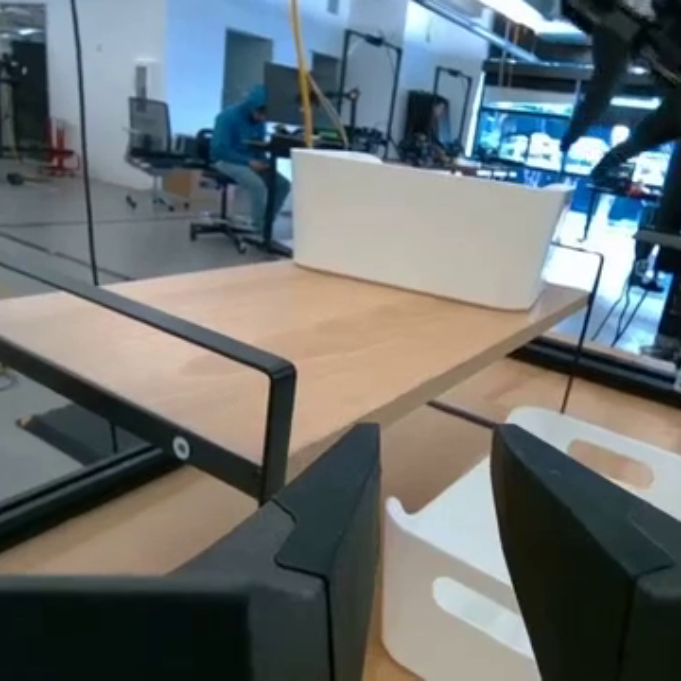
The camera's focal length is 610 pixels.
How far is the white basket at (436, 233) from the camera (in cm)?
43.9
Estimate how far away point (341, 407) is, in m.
0.235
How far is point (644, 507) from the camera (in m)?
0.071
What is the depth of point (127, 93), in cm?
493.6
